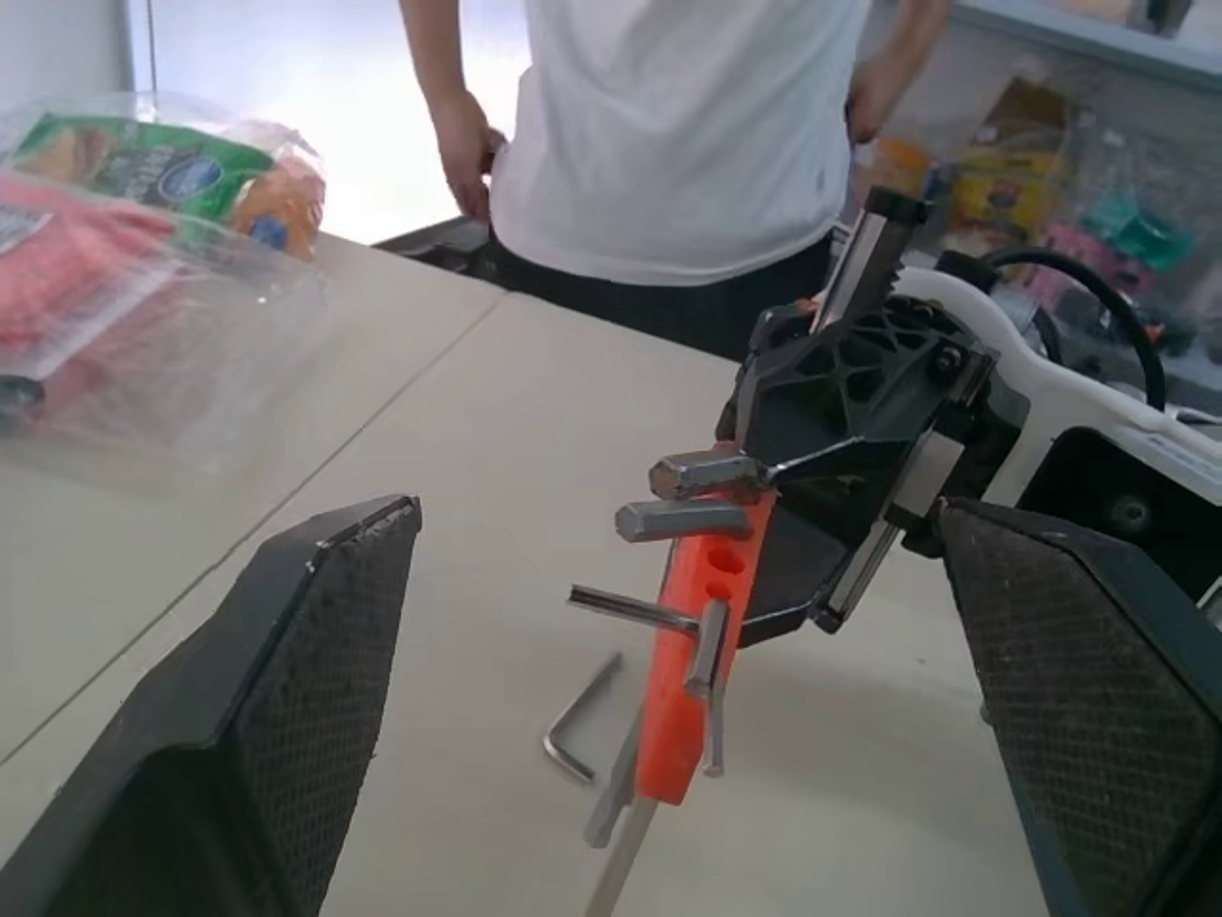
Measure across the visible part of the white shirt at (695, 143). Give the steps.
True size: about 33.8 cm
Edges: (512, 143), (846, 143)
Size in the image = 846 - 512 = 334 px
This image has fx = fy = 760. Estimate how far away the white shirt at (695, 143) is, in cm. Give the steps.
Distance from the camera = focal length * true size / size in the image = 760 * 33.8 / 334 = 76.9 cm
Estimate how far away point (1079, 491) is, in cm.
16.2
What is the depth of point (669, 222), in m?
0.741
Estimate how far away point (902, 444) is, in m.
0.134
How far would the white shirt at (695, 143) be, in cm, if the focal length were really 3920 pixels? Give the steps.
Distance from the camera = focal length * true size / size in the image = 3920 * 33.8 / 334 = 396.7 cm
